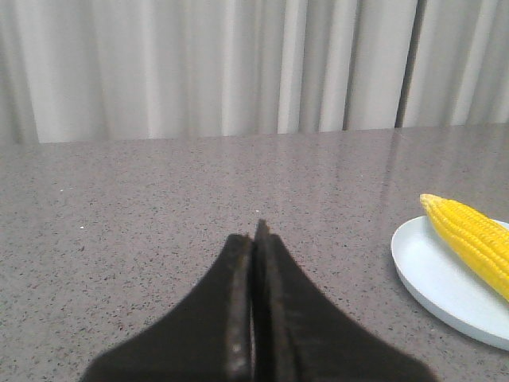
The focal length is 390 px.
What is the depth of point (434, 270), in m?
0.379
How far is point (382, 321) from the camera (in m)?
0.323
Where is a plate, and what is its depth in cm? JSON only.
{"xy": [451, 292], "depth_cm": 35.4}
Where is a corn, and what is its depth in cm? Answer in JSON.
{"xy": [479, 240], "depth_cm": 36.0}
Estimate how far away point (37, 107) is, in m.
0.650
